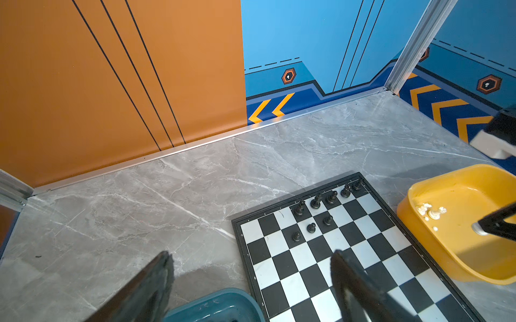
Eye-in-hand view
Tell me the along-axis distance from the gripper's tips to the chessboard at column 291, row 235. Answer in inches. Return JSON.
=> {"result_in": 7.3}
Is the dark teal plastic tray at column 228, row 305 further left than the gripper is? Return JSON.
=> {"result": true}
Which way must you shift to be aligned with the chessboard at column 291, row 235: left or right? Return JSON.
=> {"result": "right"}
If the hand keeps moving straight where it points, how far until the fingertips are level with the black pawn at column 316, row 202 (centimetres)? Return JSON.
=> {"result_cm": 23.0}
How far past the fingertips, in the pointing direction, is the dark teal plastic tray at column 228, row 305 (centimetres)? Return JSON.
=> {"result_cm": 10.1}
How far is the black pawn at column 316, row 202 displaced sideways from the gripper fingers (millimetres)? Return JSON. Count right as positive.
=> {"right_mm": 136}
